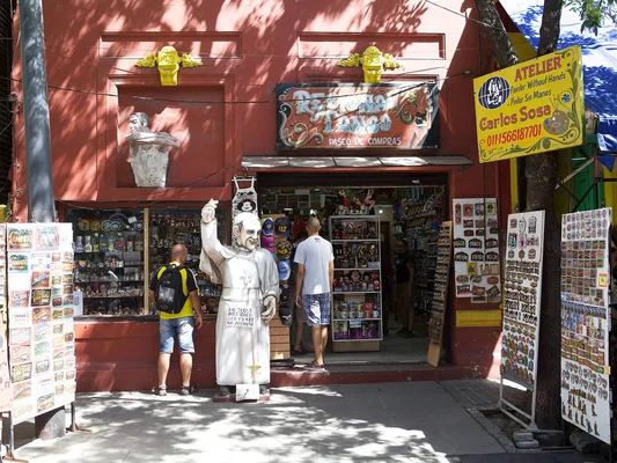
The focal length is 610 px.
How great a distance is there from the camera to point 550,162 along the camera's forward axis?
6092mm

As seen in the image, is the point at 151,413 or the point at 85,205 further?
the point at 85,205

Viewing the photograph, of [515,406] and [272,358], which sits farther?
[272,358]

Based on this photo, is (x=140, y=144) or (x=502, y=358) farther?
(x=140, y=144)

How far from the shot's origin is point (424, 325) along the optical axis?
10674 mm

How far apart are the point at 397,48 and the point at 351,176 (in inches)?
74.1

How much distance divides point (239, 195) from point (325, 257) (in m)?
1.43

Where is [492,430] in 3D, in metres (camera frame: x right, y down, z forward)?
(1.84, 1.99, 6.08)

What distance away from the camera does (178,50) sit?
8.12 meters

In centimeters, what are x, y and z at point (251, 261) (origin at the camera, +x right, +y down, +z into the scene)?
(-68, 35, 729)

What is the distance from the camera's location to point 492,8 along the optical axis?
6432 mm

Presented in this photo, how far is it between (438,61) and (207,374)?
5217 millimetres

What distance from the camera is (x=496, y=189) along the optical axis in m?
8.24

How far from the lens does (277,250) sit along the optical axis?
8.41 metres

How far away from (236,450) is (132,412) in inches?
69.1

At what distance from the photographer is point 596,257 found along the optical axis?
5.03 m

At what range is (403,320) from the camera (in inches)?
430

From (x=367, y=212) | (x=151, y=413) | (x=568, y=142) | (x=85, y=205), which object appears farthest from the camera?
(x=367, y=212)

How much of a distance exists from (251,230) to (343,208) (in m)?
2.65

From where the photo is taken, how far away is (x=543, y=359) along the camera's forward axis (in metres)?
6.01

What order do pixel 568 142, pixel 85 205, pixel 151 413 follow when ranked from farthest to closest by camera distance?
pixel 85 205 → pixel 151 413 → pixel 568 142

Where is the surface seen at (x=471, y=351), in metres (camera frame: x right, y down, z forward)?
(2.18, 1.60, 8.10)

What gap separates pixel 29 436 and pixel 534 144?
5.76 meters
